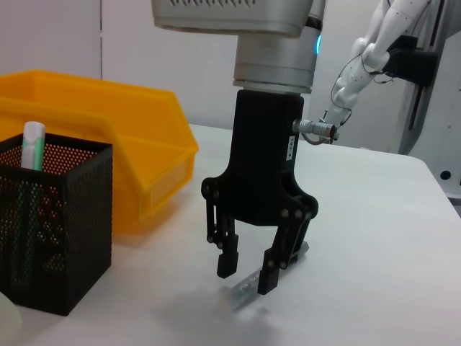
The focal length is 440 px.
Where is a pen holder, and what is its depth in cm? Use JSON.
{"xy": [56, 209], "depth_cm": 28.5}
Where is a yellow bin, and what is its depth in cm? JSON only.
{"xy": [145, 124], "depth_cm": 50.3}
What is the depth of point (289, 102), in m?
0.27
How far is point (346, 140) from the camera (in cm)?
238.7
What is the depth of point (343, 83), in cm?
189.7
